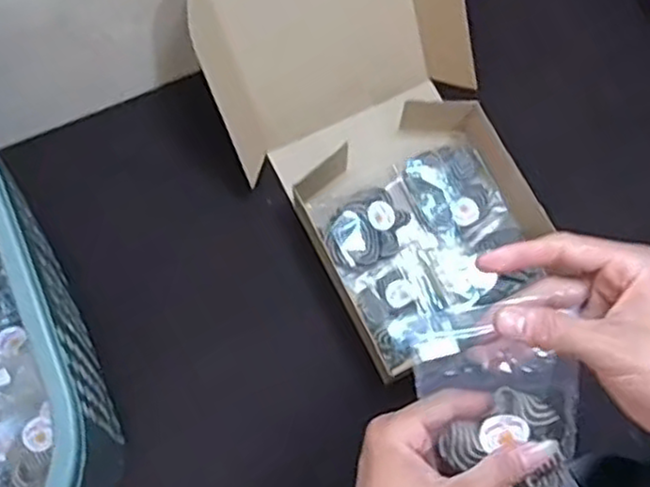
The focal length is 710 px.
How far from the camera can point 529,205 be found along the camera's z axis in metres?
0.711

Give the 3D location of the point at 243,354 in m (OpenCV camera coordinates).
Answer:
(-0.088, 0.120, 0.769)

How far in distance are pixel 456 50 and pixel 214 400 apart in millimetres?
447

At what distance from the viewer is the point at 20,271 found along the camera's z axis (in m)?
0.395

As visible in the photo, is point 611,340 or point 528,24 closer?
point 611,340

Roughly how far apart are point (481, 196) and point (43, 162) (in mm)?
453

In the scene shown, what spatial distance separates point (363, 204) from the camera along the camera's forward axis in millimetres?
748

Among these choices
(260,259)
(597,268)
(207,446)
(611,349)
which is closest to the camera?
(611,349)

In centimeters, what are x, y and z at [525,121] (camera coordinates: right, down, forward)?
(21.7, -13.2, 77.1)

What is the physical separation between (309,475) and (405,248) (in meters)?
0.255

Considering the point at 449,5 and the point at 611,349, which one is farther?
the point at 449,5

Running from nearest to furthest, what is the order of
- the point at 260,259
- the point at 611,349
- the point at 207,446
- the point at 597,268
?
1. the point at 611,349
2. the point at 597,268
3. the point at 207,446
4. the point at 260,259

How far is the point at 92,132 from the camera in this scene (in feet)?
2.470

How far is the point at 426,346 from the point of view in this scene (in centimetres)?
41.1

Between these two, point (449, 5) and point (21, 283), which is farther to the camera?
point (449, 5)

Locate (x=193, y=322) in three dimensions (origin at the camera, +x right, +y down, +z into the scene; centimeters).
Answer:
(-14.0, 8.5, 76.1)

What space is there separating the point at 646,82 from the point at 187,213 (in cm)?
52.8

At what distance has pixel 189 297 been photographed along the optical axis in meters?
0.767

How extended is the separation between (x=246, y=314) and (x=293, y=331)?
0.055 metres

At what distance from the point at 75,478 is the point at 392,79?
23.00 inches

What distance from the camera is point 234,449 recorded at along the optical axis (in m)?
0.724

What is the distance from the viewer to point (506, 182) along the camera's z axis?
743 millimetres

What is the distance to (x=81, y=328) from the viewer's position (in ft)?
2.261
